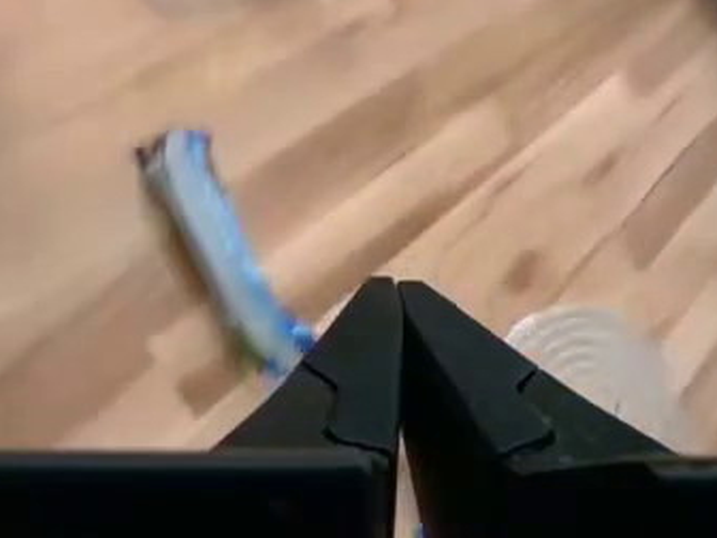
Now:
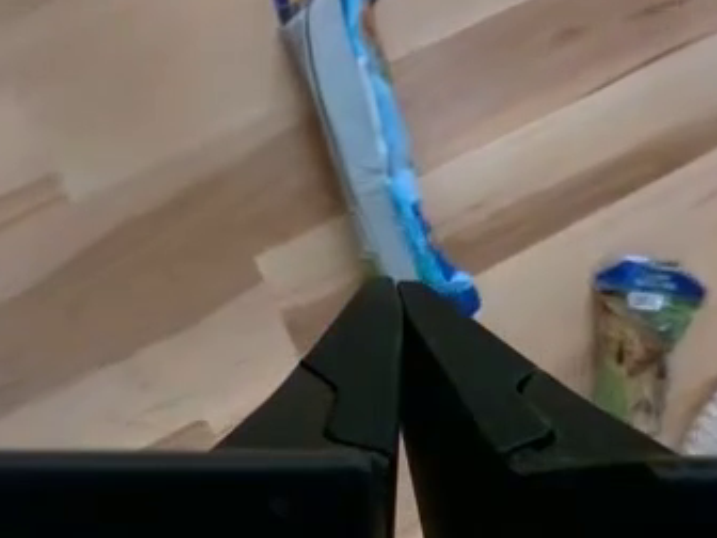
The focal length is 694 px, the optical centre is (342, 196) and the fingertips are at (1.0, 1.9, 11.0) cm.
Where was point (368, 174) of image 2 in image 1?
[226, 264]
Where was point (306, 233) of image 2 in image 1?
[181, 319]
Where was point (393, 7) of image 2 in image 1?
[221, 146]
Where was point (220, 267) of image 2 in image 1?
[123, 355]
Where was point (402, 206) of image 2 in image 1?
[251, 284]
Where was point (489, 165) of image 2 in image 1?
[305, 246]
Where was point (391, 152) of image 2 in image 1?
[236, 248]
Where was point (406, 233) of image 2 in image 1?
[260, 302]
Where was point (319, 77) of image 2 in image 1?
[180, 201]
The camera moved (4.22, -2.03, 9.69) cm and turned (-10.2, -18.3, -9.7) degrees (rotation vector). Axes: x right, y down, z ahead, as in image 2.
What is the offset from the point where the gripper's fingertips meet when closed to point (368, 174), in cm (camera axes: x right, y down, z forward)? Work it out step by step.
Match in image 1: (226, 264)
Lens distortion: small
Without the rotation = (226, 264) rotated by (10.2, 18.3, 9.7) degrees = (450, 138)
Disparity in x = 450 − 368 = 82 px
Pixels from centre = 450 − 342 = 108 px
Depth = (focal length × move right − pixels from centre × move ahead) / disparity = (694 × 4.22 − 108 × 9.69) / 82 = (2928.68 − 1046.52) / 82 = 1882.16 / 82 = 23.0 cm
Right of the camera = (x − centre x) × depth / focal length = (368 − 342) × 23.0 / 694 = 0.9 cm
Down from the camera = (y − centre y) × depth / focal length = (174 − 196) × 23.0 / 694 = -0.7 cm
Offset = (right, down, depth) − fingertips = (0.9, -0.7, 23.0) − (1.0, 1.9, 11.0) = (-0.1, -2.6, 12.0) cm
Between the fingers? no
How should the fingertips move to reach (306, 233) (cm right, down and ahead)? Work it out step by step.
Match in image 1: (181, 319)
Lens distortion: small
Without the rotation = (181, 319) rotated by (10.2, 18.3, 9.7) degrees = (398, 183)
Disparity in x = 398 − 306 = 92 px
Pixels from centre = 398 − 342 = 56 px
Depth = (focal length × move right − pixels from centre × move ahead) / disparity = (694 × 4.22 − 56 × 9.69) / 92 = (2928.68 − 542.64) / 92 = 2386.04 / 92 = 25.9 cm
Right of the camera = (x − centre x) × depth / focal length = (306 − 342) × 25.9 / 694 = -1.3 cm
Down from the camera = (y − centre y) × depth / focal length = (233 − 196) × 25.9 / 694 = 1.4 cm
Offset = (right, down, depth) − fingertips = (-1.3, 1.4, 25.9) − (1.0, 1.9, 11.0) = (-2.3, -0.5, 14.9) cm
Between the fingers? no
